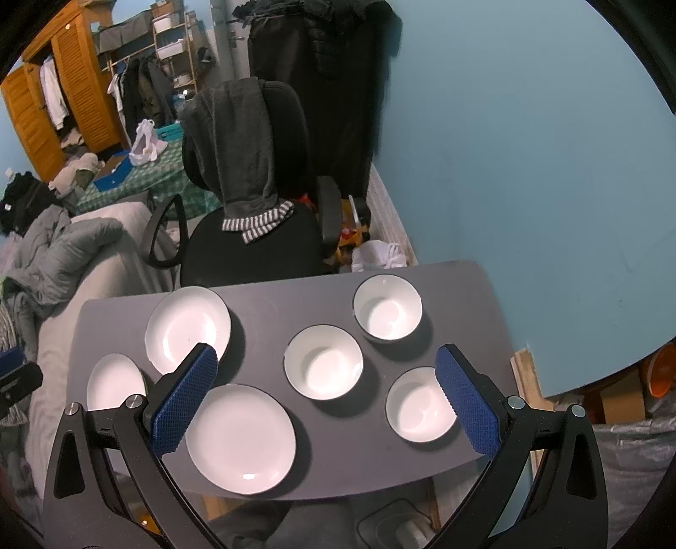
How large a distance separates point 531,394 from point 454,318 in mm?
209

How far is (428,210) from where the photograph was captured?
0.700 metres

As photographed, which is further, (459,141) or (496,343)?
(459,141)

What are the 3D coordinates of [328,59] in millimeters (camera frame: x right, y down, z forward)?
(1, -712, 646)

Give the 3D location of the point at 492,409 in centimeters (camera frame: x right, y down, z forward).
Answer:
(5.1, 4.2, 6.1)

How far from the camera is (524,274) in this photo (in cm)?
35.9

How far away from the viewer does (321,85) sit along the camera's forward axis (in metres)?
0.763

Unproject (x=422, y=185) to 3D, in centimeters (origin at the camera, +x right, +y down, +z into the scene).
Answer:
(27.7, -26.2, 70.0)

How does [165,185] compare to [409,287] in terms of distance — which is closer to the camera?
[409,287]

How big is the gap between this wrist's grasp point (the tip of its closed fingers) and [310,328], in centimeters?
23.6

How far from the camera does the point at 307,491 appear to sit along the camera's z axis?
278 mm

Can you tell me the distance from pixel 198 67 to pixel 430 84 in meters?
1.894

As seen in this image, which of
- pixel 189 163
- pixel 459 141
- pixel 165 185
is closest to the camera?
pixel 459 141

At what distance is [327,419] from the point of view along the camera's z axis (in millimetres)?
342

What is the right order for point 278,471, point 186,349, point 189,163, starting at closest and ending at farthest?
point 278,471, point 186,349, point 189,163

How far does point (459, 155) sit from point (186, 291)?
24.62 inches

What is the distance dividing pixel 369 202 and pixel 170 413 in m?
1.286

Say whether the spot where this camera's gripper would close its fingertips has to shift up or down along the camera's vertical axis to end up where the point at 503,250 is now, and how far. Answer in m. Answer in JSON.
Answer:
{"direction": "up", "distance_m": 0.082}

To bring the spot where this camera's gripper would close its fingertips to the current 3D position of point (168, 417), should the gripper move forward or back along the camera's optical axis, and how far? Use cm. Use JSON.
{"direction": "back", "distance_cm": 6.6}

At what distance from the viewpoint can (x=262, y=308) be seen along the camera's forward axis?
439mm

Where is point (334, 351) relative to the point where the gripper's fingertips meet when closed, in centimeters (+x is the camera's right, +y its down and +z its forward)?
(0.8, 8.1, 25.5)

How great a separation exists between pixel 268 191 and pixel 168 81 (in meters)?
1.563

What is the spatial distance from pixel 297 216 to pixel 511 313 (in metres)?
0.689

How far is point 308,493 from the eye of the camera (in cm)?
27.6

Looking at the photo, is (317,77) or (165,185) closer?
(317,77)

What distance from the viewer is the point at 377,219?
3.928 feet

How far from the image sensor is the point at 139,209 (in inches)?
39.81
